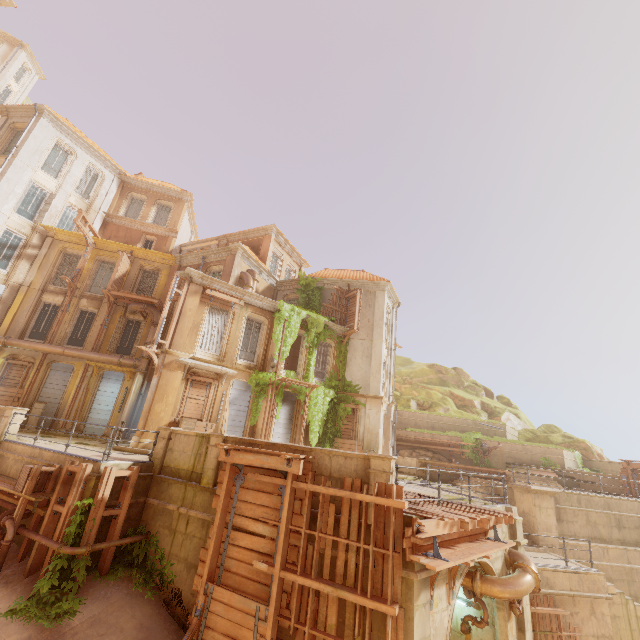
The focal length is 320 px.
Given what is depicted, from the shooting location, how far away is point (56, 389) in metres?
19.9

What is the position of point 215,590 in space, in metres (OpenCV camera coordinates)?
(-2.56, 6.61, 7.82)

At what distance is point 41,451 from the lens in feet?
34.6

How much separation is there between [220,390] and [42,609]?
33.3 ft

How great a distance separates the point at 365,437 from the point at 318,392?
403 centimetres

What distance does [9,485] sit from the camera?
383 inches

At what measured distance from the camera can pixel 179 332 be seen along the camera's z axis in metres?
16.4

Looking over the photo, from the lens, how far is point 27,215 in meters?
21.9

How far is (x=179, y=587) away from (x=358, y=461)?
19.9 feet

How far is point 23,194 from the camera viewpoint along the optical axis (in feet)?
70.1

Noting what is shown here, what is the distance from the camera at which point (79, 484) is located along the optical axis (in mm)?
8750

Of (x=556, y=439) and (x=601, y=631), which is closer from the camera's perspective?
(x=601, y=631)

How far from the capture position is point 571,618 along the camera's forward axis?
37.0 feet

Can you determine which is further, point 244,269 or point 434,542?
point 244,269

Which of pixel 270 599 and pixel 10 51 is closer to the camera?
pixel 270 599

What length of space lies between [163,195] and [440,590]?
31.7 metres

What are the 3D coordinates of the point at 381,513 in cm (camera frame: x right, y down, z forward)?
(139, 438, 724)

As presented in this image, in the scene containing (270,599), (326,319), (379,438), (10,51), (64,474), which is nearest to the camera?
(270,599)

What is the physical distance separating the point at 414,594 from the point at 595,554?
575 inches

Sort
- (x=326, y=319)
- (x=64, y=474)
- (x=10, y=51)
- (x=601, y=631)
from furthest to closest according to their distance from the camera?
(x=10, y=51)
(x=326, y=319)
(x=601, y=631)
(x=64, y=474)

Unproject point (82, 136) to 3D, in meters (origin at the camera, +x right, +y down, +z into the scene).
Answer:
(-18.25, -14.10, 24.59)

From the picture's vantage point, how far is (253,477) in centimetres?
858

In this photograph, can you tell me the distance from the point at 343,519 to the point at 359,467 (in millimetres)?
1193
